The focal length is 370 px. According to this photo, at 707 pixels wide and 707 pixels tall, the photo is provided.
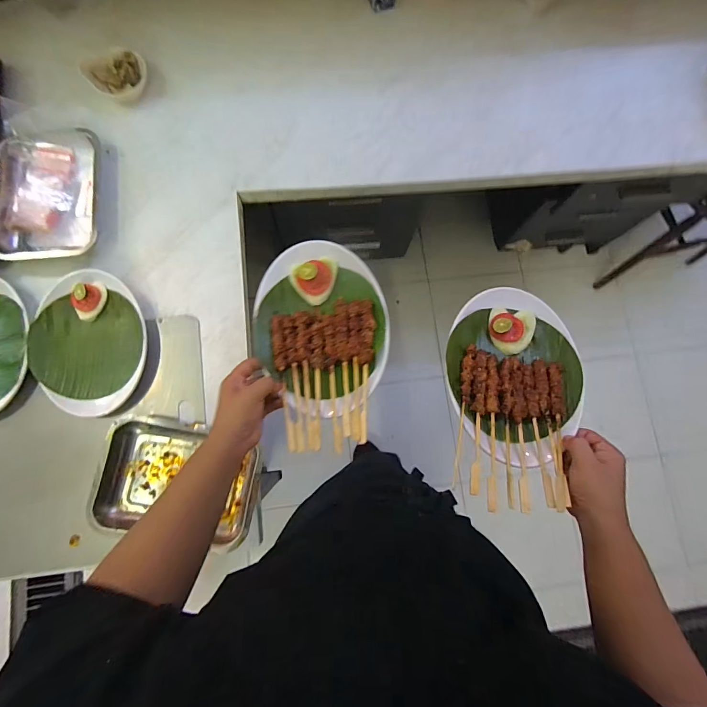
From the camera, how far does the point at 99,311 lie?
2.184 feet

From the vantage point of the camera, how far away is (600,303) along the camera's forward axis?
1.529 m

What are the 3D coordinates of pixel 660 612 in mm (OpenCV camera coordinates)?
(316, 266, 381)

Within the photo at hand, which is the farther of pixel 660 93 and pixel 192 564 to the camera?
pixel 660 93

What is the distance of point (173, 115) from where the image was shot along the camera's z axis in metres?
0.745

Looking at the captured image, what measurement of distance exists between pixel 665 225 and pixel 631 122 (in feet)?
2.434

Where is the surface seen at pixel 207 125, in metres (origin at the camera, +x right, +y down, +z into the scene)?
(-0.295, -0.462, 0.748)

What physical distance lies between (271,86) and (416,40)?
1.031 ft

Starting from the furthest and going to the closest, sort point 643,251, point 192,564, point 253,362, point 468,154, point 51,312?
point 643,251, point 468,154, point 51,312, point 253,362, point 192,564

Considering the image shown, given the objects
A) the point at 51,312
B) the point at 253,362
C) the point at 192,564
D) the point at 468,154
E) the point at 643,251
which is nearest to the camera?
the point at 192,564

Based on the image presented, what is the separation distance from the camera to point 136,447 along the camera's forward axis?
632 millimetres

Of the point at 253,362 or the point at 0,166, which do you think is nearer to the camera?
the point at 253,362

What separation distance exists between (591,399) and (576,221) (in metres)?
0.898

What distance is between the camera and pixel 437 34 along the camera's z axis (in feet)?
2.527

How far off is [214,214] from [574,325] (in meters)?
1.505

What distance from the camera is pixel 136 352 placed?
0.668 m

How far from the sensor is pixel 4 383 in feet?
2.096

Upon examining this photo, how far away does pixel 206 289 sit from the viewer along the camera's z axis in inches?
27.47

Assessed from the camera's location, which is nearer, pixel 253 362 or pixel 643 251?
pixel 253 362

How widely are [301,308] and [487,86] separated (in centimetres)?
63.9

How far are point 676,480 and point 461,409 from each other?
1926 millimetres

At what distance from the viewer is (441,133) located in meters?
0.768

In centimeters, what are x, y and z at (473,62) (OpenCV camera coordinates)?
(24.9, -60.2, 76.6)
